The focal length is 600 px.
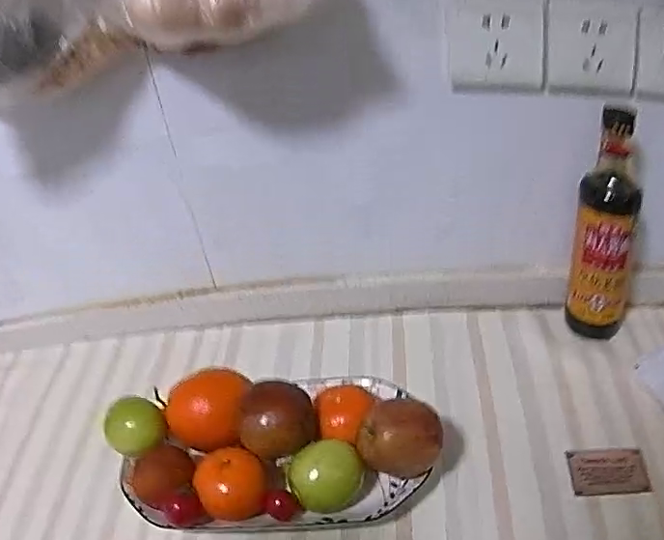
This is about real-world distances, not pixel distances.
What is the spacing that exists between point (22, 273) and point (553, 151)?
1.950ft

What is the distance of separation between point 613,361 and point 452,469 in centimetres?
22.0

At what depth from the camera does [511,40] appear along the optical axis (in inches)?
19.16

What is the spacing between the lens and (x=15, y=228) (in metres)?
0.610

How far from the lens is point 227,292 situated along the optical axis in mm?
656

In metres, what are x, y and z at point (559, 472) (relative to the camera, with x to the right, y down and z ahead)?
(0.193, 0.161, 0.455)

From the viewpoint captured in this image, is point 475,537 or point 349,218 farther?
point 349,218

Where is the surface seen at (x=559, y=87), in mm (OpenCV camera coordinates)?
(205, -179, 510)

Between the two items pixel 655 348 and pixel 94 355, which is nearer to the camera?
pixel 655 348

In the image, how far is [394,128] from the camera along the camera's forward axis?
1.802 ft

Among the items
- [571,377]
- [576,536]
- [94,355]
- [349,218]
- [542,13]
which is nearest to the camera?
[576,536]

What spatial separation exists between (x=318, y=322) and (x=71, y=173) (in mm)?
311

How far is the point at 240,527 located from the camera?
1.431 feet

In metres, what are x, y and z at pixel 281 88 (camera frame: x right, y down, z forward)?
(-0.044, -0.168, 0.529)

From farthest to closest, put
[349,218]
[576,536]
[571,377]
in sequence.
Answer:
[349,218] → [571,377] → [576,536]

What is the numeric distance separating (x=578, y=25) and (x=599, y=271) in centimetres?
23.5

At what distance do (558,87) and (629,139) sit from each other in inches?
3.10

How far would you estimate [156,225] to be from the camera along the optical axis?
61.5 cm

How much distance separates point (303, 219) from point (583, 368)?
1.038 feet

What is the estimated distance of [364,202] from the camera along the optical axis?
596 mm

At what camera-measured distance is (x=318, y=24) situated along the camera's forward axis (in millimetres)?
493

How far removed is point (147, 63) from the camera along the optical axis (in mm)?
512
